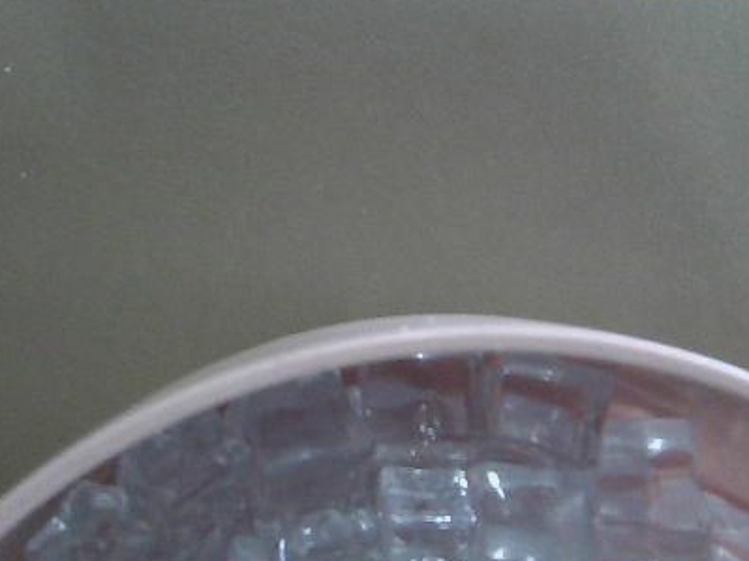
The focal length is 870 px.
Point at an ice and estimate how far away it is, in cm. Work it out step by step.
Pixel: (534, 537)
Endpoints: (477, 527), (592, 527)
Size in pixels = 592 - 477 = 115 px
Physical size: about 2.3 cm
Depth = focal length * physical size / size in pixels = 870 * 2.3 / 115 = 17.4 cm
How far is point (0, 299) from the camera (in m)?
0.21
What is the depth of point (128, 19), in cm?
20.3
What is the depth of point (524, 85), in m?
0.21
